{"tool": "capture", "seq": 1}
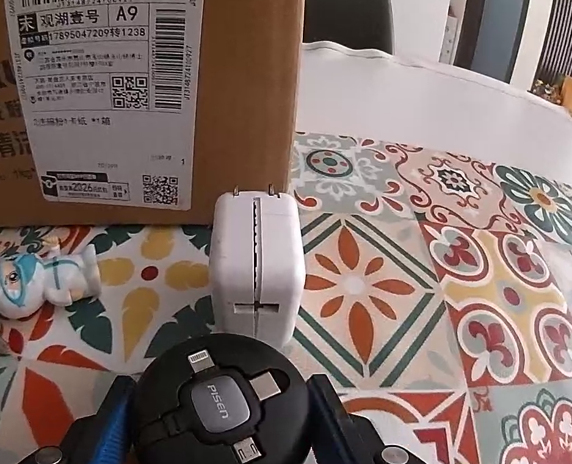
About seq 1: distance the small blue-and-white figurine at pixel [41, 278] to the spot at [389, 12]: 71.6 centimetres
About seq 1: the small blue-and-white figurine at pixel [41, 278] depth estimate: 12.6 centimetres
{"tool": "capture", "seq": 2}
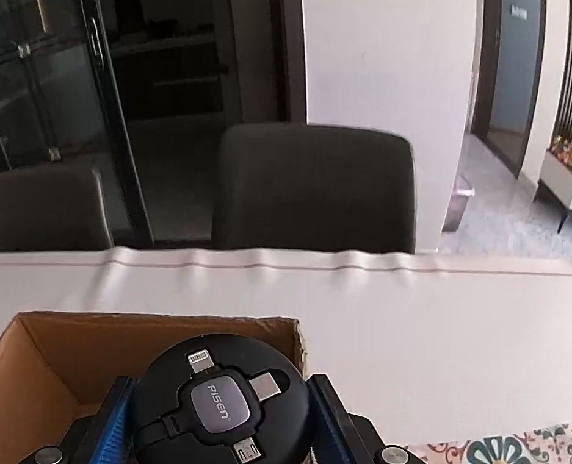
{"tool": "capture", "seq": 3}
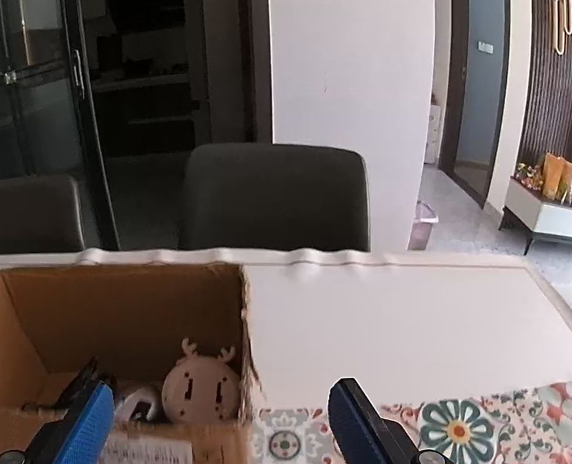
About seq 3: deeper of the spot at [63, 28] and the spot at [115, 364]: the spot at [63, 28]
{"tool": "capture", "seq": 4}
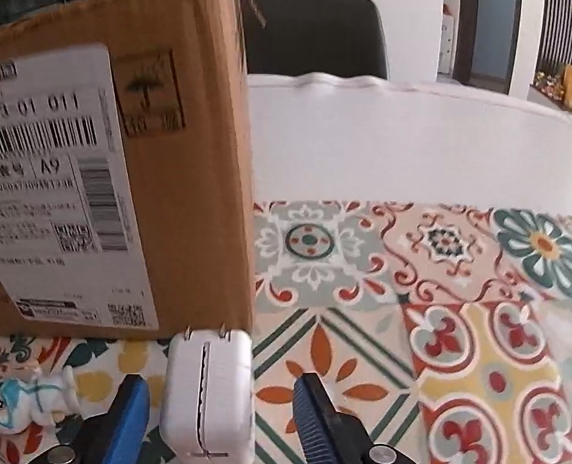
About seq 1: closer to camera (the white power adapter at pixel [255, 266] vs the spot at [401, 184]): the white power adapter at pixel [255, 266]
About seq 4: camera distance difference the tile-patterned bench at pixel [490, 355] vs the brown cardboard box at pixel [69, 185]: 6.1 centimetres
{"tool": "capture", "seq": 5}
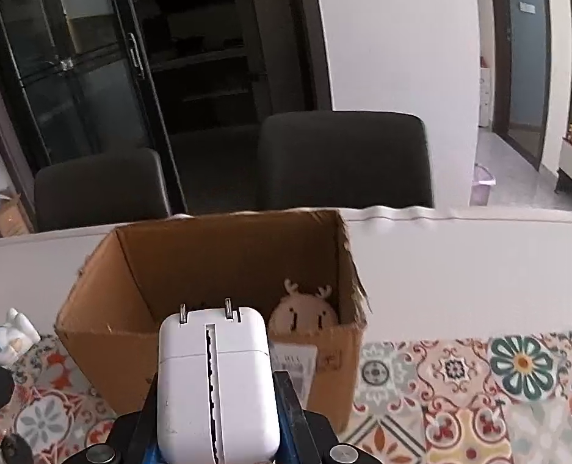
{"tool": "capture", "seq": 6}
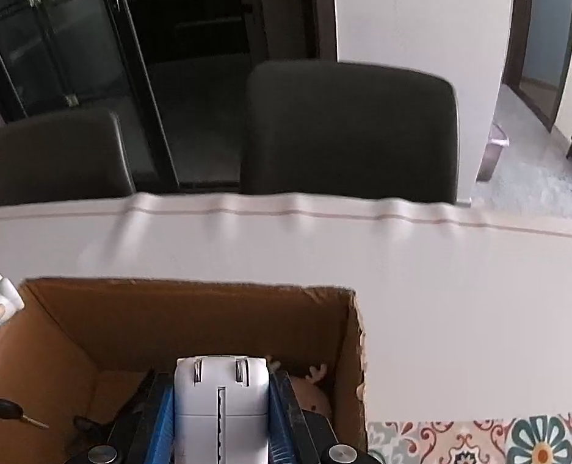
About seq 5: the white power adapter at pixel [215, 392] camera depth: 8.4 centimetres
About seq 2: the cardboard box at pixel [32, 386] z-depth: 25.1 centimetres
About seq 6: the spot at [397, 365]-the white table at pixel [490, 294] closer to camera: the spot at [397, 365]
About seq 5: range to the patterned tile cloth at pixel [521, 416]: 30.0 centimetres
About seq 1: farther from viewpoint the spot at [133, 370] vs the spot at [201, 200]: the spot at [201, 200]
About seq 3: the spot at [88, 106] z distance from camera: 131.4 centimetres
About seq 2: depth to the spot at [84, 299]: 47.3 centimetres
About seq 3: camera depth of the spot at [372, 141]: 138.7 centimetres
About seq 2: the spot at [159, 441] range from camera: 8.1 centimetres
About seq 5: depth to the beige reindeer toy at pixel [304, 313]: 37.0 centimetres
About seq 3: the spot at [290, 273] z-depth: 55.2 centimetres
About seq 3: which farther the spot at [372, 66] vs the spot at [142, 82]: the spot at [142, 82]
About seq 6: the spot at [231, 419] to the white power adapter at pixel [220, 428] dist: 0.5 centimetres
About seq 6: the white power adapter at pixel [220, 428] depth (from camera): 9.9 centimetres
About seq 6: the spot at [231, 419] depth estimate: 10.0 centimetres
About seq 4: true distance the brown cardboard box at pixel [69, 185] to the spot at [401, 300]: 16.9 centimetres
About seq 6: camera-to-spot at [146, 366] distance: 30.7 centimetres
